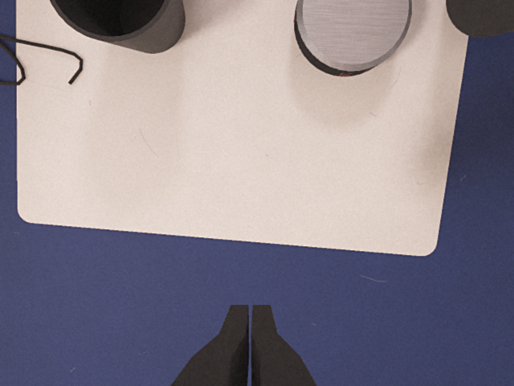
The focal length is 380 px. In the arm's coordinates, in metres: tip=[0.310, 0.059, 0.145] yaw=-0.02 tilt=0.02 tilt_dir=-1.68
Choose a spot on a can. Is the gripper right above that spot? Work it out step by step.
Can: pixel (350, 33)
Where the gripper would land: (257, 231)
Gap right in the image ≈ 0.070 m
Gap up in the image ≈ 0.156 m
Image right, in the arm's axes = (cos(yaw), sin(yaw)) = (cos(-0.02), sin(-0.02)) = (1.000, -0.020)
Image up, in the arm's axes = (-sin(yaw), cos(yaw)) = (0.020, 1.000)
Move = gap right × image right + gap up × image up = 0.070 × (1.000, -0.020) + 0.156 × (0.020, 1.000) = (0.073, 0.155) m
New position = tip + move = (0.310, 0.059) + (0.073, 0.155) = (0.383, 0.214) m
Distance to move = √(0.073² + 0.155²) = 0.171 m
Lined up (within 0.02 m)? 0.171 ≥ 0.02, so no
